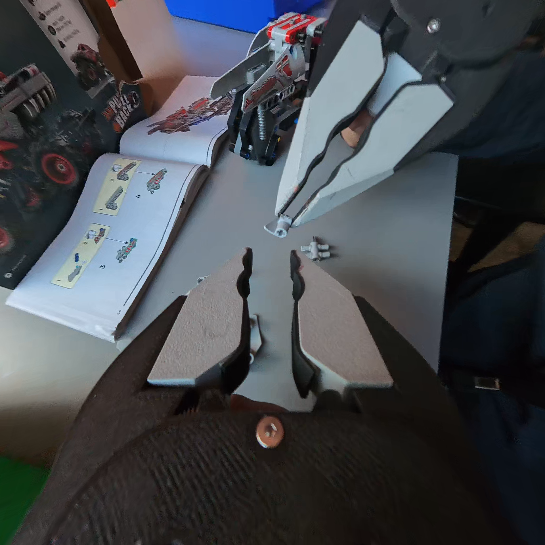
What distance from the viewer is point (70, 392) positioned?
0.174 metres

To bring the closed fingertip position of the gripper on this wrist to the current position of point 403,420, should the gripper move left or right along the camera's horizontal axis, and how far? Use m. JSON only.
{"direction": "right", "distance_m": 0.032}

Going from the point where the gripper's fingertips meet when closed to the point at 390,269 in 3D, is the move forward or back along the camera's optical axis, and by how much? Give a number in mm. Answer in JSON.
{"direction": "forward", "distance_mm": 40}

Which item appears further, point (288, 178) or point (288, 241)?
point (288, 241)

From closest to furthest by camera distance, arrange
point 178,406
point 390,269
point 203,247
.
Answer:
point 178,406 < point 390,269 < point 203,247

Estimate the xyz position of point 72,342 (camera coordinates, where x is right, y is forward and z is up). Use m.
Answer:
(-0.167, 0.191, -0.058)

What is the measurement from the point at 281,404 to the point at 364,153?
6.51 inches

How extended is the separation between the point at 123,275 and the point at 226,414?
203 millimetres

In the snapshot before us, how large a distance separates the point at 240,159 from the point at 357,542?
0.294 m

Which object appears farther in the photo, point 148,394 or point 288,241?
point 288,241

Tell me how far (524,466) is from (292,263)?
18.8cm

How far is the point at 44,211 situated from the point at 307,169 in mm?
263

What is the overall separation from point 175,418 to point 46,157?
0.291m

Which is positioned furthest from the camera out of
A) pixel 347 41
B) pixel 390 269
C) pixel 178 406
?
pixel 390 269

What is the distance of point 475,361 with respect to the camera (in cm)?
18.3

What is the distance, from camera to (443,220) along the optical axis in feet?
0.677

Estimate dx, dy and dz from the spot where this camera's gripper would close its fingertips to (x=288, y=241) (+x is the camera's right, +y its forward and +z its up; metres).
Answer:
(0.015, 0.061, 0.014)

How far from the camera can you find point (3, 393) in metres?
0.178

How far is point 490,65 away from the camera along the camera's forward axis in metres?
0.112

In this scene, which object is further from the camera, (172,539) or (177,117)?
(177,117)

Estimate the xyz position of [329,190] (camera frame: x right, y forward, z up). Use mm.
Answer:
(32, 129, 46)

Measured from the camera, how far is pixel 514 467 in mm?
142

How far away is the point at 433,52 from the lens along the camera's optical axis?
0.114 m

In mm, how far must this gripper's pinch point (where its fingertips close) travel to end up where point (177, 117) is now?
282

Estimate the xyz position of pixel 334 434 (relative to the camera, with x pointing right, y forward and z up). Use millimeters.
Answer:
(13, 49, -35)

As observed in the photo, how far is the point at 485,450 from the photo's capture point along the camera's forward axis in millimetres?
156

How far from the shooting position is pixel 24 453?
0.520ft
